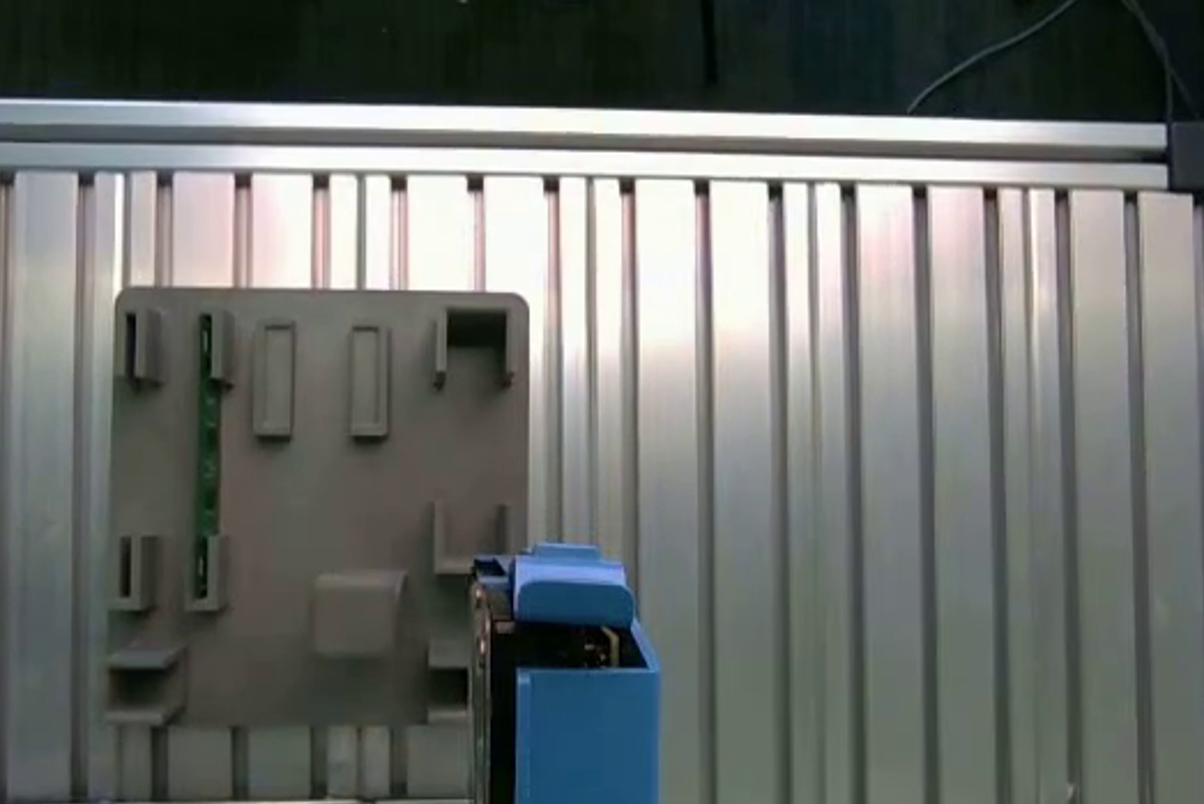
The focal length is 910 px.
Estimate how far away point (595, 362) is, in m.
0.47
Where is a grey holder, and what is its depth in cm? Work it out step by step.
Location: (321, 457)
Edges: (313, 723), (323, 292)
Size in the image = √((323 - 313)² + (723 - 292)²) = 431 px
Physical size ≈ 21.3 cm
Distance = focal length · physical size / size in the image = 910 · 21.3 / 431 = 45.0 cm
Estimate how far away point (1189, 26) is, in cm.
137.3
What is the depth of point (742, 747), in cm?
46.9
